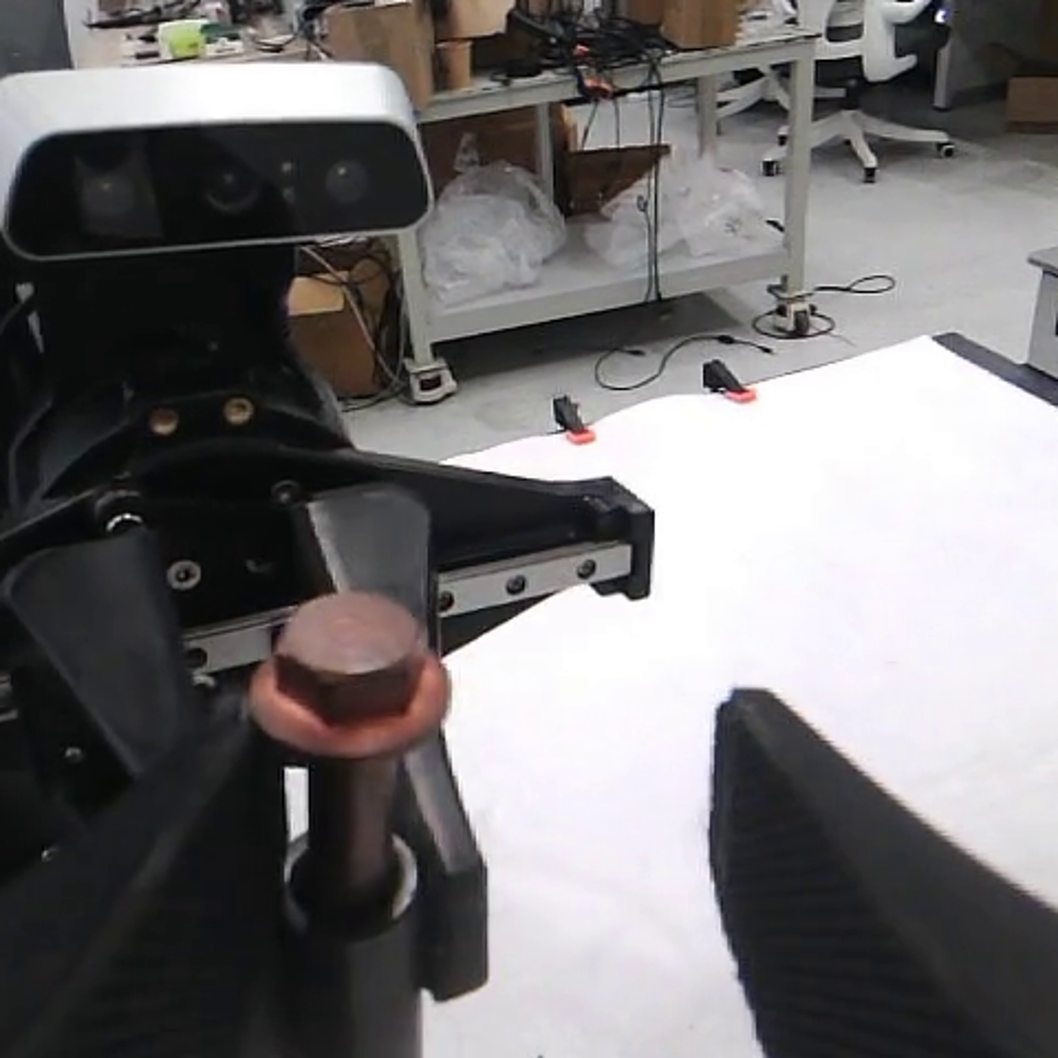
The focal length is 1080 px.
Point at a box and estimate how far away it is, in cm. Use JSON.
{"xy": [386, 45], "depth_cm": 199.1}
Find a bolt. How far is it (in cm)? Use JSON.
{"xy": [241, 408], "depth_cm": 19.9}
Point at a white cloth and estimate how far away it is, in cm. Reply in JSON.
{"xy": [911, 549], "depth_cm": 61.2}
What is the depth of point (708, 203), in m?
2.485
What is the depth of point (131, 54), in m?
2.754
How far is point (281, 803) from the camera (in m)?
0.098
